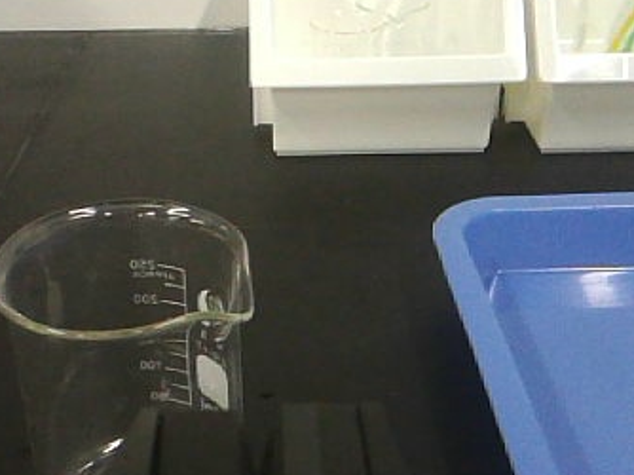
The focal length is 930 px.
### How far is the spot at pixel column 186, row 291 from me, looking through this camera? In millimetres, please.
300 millimetres

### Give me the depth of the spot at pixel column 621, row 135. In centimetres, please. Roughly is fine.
56 centimetres

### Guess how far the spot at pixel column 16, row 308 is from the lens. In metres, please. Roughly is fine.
0.27 metres

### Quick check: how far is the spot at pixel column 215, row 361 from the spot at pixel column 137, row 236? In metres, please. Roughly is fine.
0.06 metres

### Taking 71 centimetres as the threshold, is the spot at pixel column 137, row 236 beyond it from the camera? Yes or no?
no

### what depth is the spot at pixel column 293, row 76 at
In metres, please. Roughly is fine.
0.52 metres

